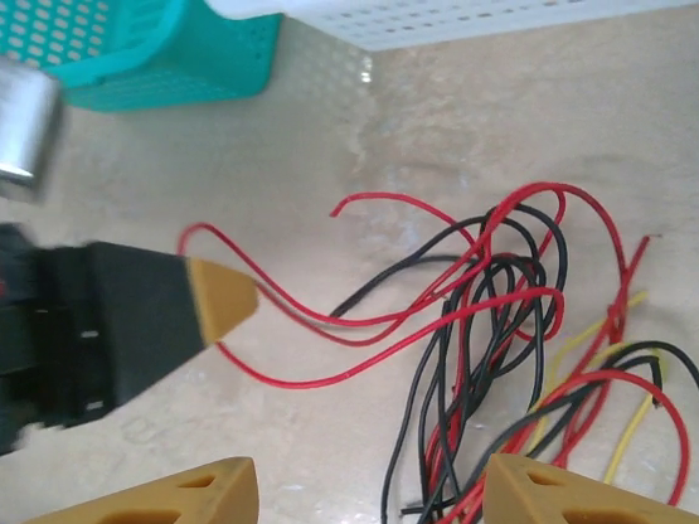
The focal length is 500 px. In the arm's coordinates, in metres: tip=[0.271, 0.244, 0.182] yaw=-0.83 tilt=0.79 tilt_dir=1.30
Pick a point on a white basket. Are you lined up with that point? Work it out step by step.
White basket: at (368, 24)
Going straight down, the gripper lands at: (528, 427)
Error right in the picture ~ -0.062 m
Error up in the picture ~ 0.203 m
Picture right, in the arm's axes = (cos(yaw), sin(yaw)) = (cos(-0.83), sin(-0.83)) = (0.675, -0.738)
Picture up, in the arm's axes = (-sin(yaw), cos(yaw)) = (0.738, 0.675)
Move = error right * picture right + error up * picture up = -0.062 * (0.675, -0.738) + 0.203 * (0.738, 0.675) = (0.108, 0.183) m
Target = tip + move = (0.271, 0.244) + (0.108, 0.183) = (0.379, 0.427) m
Length of the move = sqrt(0.108**2 + 0.183**2) = 0.212 m
Lined up (within 0.02 m)? 0.212 >= 0.02, so no
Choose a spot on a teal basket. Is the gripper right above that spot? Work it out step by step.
Teal basket: at (122, 56)
Going straight down, the gripper lands at: (528, 427)
Error right in the picture ~ -0.181 m
Error up in the picture ~ 0.192 m
Picture right, in the arm's axes = (cos(yaw), sin(yaw)) = (cos(-0.83), sin(-0.83)) = (0.675, -0.738)
Picture up, in the arm's axes = (-sin(yaw), cos(yaw)) = (0.738, 0.675)
Move = error right * picture right + error up * picture up = -0.181 * (0.675, -0.738) + 0.192 * (0.738, 0.675) = (0.020, 0.263) m
Target = tip + move = (0.271, 0.244) + (0.020, 0.263) = (0.291, 0.507) m
Length of the move = sqrt(0.020**2 + 0.263**2) = 0.264 m
Lined up (within 0.02 m)? 0.264 >= 0.02, so no
